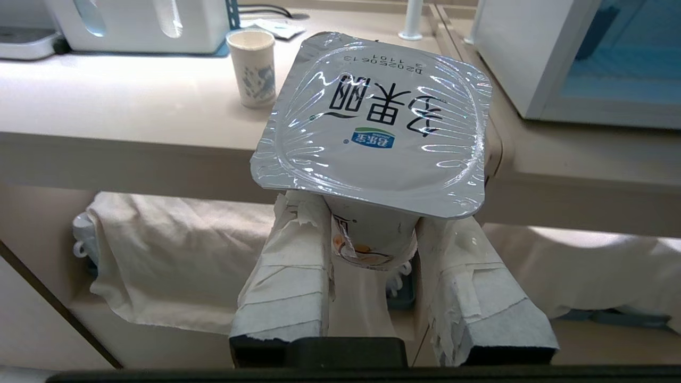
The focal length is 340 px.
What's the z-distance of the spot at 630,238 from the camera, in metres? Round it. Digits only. 0.67
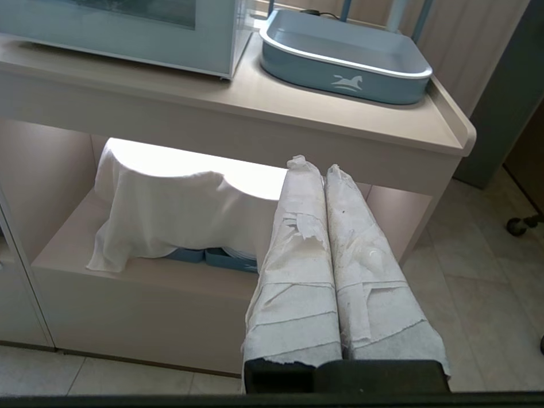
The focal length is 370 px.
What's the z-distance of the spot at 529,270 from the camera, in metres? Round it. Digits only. 1.72
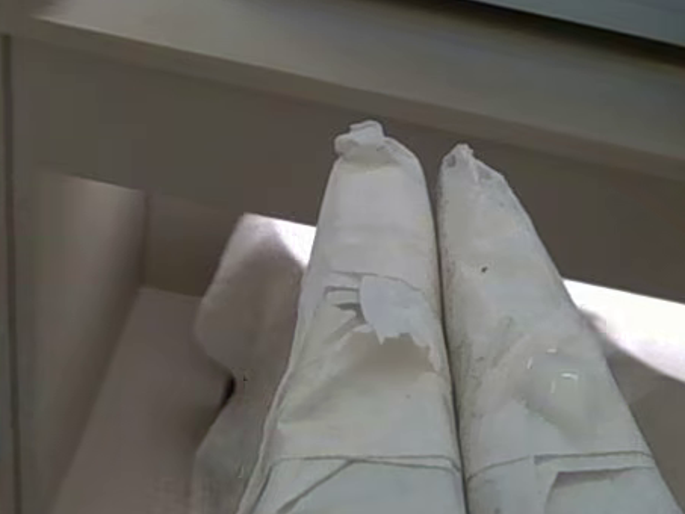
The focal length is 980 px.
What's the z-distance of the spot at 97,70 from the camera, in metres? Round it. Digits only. 0.54
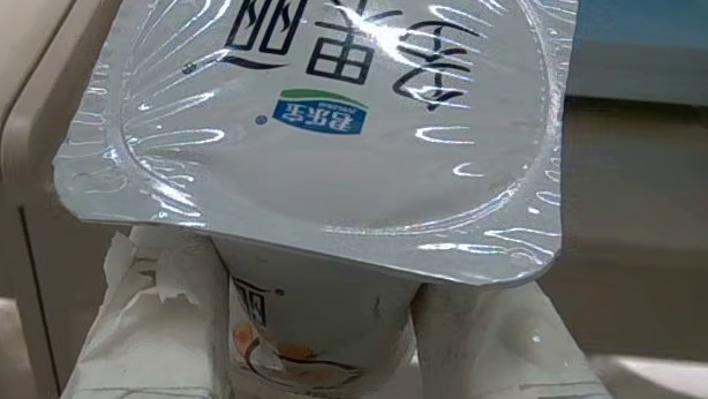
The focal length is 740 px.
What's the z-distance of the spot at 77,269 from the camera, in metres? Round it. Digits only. 0.42
